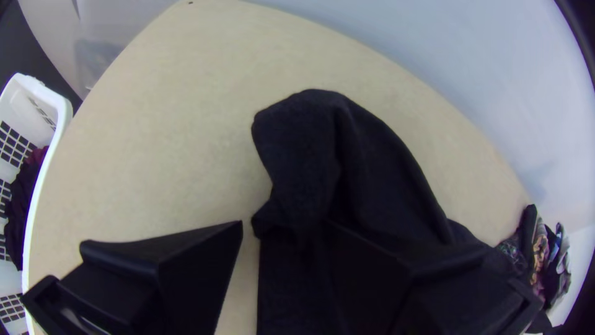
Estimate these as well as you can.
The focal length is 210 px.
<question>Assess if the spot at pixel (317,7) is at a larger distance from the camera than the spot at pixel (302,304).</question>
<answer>yes</answer>
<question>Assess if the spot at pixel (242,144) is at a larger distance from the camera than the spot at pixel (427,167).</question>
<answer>no</answer>
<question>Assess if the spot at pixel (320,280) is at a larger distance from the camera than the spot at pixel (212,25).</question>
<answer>no</answer>
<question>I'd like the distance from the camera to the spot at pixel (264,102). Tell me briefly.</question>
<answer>Around 172 mm.</answer>
